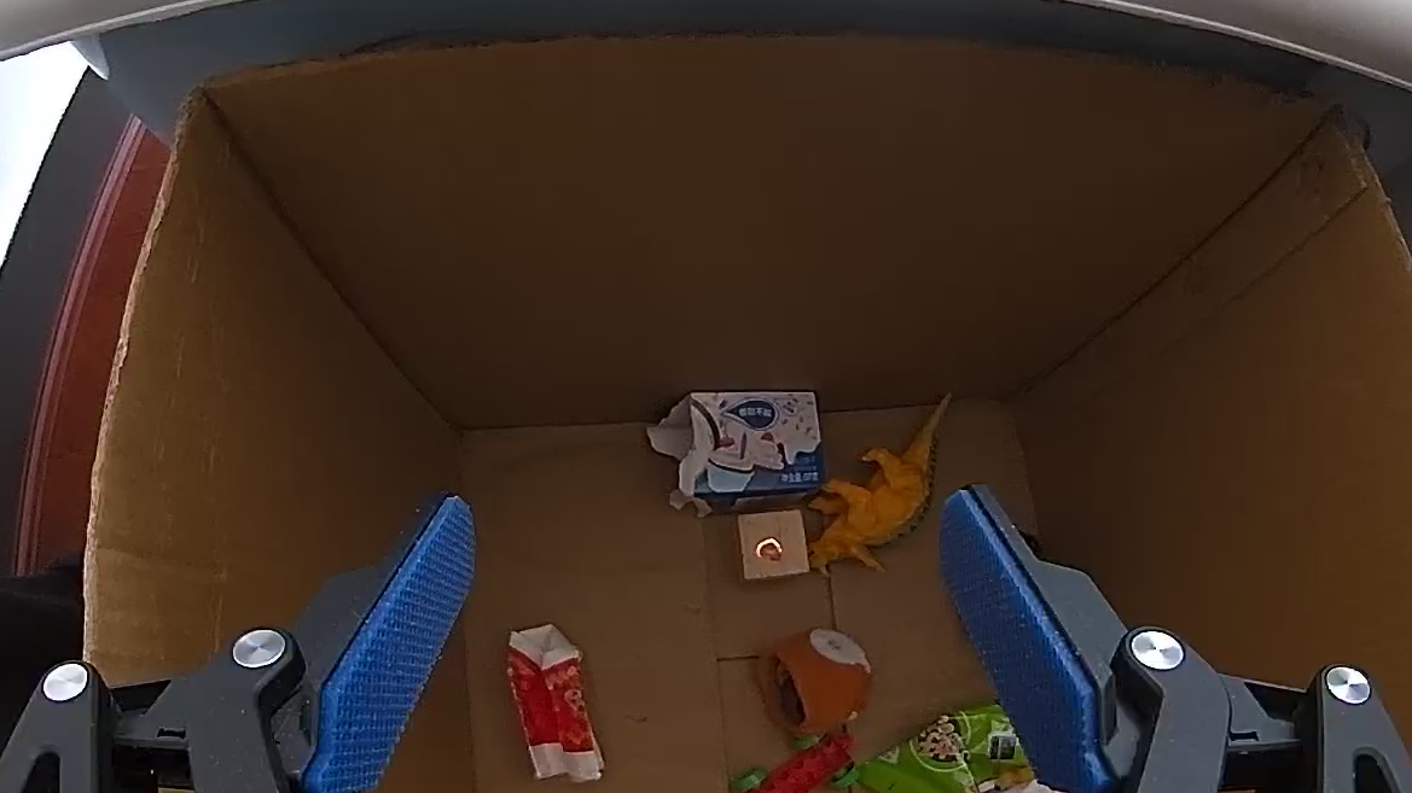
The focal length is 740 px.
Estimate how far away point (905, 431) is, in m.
0.43
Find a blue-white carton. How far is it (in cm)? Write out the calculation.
Location: (755, 454)
Opposite edges: (662, 453), (820, 443)
Apparent size = sqrt((820 - 662)^2 + (453 - 443)^2) = 158 px
True size ≈ 8.7 cm
Distance = focal length * true size / apparent size = 740 * 8.7 / 158 = 40.7 cm
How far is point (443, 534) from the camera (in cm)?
10.2
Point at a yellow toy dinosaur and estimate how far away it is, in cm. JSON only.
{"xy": [879, 505], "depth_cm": 38.8}
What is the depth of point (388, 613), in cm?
8.0
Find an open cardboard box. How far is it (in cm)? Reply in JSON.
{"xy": [319, 277], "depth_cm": 22.9}
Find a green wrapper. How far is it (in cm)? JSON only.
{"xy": [948, 756], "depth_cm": 32.6}
